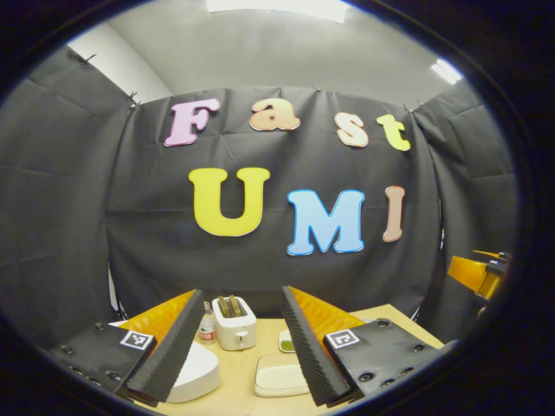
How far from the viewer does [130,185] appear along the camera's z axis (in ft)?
1.972

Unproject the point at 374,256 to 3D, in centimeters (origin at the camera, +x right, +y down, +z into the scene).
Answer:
(43.5, 23.0, 70.7)

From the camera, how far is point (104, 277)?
438 mm

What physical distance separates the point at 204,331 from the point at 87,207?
0.676 m

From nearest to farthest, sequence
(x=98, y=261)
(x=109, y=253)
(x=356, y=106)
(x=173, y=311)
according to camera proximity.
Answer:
(x=173, y=311), (x=98, y=261), (x=109, y=253), (x=356, y=106)

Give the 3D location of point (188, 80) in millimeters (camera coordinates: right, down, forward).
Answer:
(-796, -1500, 1270)

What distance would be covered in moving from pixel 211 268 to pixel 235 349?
377 mm

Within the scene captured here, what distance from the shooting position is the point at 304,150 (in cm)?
69.7

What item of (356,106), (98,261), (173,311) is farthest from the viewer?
(356,106)

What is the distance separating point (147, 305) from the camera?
572 millimetres

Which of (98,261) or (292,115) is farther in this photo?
(292,115)

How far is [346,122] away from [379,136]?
18.3cm

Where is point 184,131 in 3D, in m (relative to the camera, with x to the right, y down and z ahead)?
(-0.378, -0.380, 0.651)

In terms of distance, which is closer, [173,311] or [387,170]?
[173,311]

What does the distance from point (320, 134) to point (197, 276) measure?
81.9 centimetres

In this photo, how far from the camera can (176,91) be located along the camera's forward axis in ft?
4.492

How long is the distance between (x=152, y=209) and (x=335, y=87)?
1.690m

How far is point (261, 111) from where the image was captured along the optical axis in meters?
0.690

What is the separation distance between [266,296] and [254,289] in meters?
0.061

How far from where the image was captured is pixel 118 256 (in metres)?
0.566

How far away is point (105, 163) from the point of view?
485 millimetres

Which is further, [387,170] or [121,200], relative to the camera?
[387,170]

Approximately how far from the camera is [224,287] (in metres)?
0.631
